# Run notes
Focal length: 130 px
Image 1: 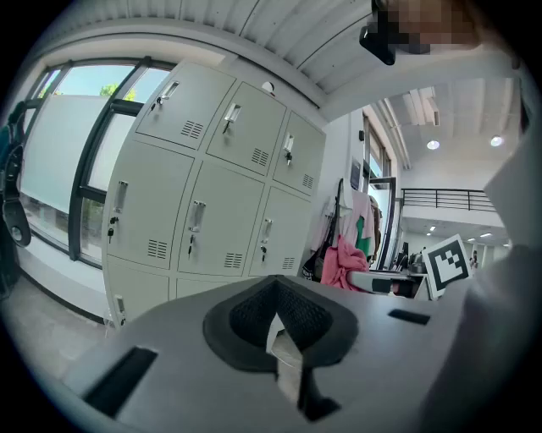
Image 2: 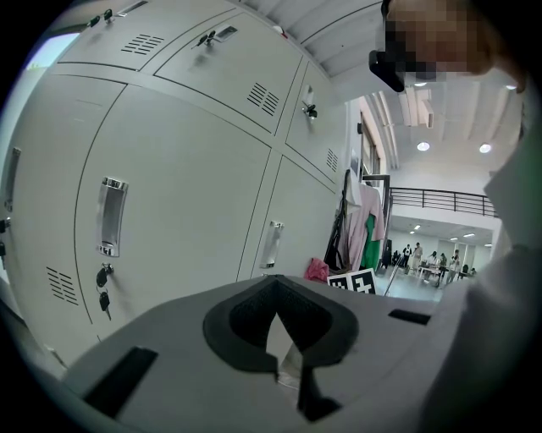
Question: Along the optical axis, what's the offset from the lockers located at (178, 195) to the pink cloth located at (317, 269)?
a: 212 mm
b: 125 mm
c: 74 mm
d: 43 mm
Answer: a

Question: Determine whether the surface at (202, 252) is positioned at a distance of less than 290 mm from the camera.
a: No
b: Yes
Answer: b

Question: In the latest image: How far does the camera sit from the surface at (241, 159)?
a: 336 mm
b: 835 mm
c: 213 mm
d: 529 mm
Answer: c

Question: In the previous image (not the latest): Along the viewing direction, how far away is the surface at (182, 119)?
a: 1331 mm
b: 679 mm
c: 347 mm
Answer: c

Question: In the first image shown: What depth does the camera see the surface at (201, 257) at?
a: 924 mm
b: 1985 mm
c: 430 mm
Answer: c

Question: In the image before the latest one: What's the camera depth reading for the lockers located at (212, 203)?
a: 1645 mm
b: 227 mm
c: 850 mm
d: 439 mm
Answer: d

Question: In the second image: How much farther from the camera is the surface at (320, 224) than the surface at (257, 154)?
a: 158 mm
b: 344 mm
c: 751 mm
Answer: a

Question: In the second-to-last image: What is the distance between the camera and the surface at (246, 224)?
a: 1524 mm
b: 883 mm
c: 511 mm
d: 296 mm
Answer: c

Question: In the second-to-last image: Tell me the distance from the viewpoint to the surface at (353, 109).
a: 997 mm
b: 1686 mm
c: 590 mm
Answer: a

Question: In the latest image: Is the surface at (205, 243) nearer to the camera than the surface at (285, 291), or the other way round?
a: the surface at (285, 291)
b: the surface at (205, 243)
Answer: a

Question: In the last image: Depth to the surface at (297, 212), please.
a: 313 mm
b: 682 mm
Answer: a

